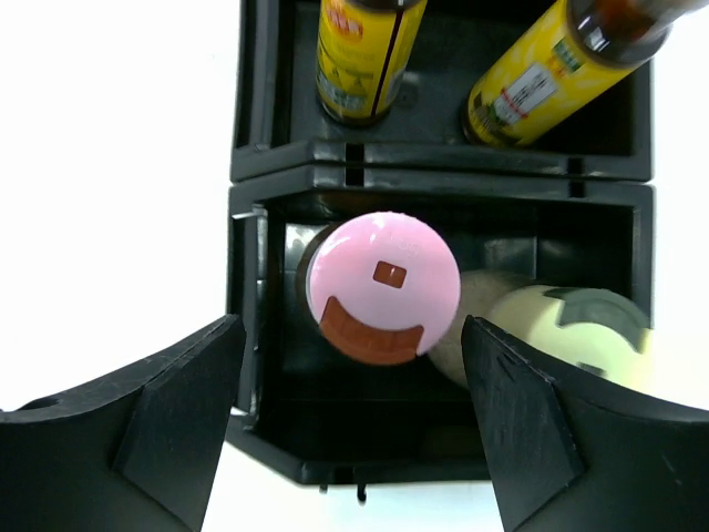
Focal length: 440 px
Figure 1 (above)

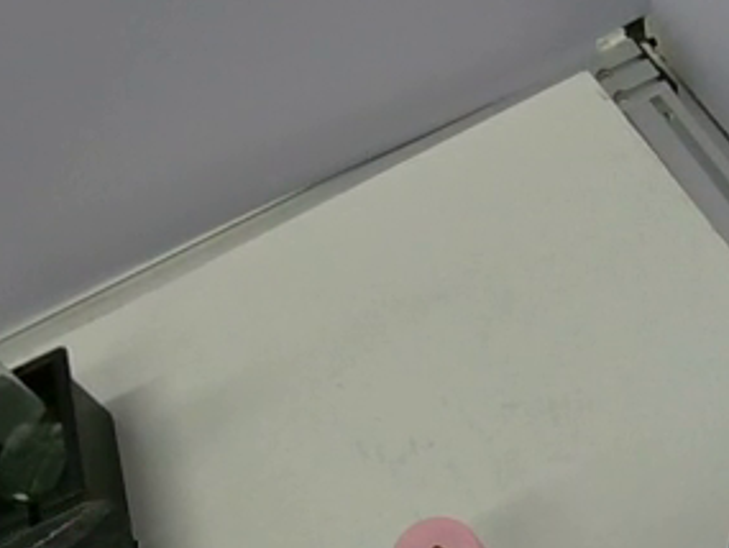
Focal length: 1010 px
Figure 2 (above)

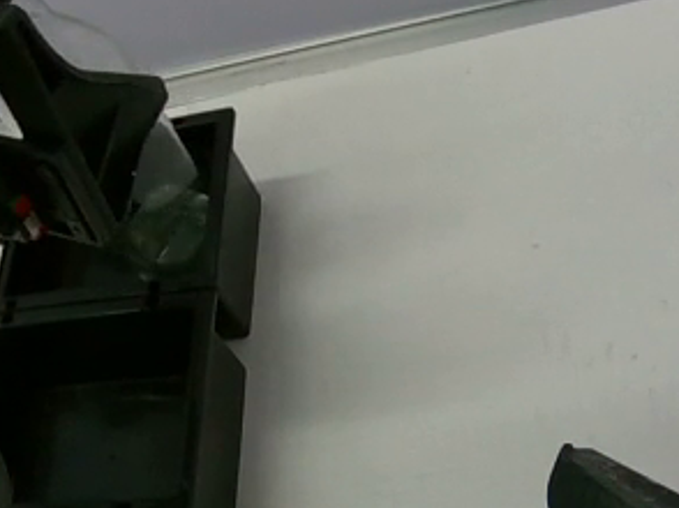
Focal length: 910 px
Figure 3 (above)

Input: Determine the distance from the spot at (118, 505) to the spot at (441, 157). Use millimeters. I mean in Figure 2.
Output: 350 millimetres
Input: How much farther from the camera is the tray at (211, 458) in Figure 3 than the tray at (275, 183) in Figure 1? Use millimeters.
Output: 259 millimetres
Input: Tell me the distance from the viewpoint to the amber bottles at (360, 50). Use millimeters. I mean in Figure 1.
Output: 164 millimetres
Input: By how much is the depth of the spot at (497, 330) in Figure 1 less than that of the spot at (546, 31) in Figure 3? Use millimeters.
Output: 476 millimetres
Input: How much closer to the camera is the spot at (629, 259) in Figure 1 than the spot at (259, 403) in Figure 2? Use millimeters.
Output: 528 millimetres
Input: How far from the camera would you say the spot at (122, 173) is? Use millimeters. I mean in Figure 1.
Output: 232 millimetres
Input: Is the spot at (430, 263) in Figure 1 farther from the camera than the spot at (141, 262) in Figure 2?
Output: No
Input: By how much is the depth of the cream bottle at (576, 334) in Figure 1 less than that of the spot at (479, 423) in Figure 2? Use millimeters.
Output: 501 millimetres
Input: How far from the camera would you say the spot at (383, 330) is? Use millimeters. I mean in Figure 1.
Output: 130 millimetres
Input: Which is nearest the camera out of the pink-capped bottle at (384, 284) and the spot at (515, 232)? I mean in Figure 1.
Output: The pink-capped bottle at (384, 284)
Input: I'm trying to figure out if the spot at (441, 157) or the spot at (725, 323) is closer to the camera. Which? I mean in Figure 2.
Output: The spot at (725, 323)
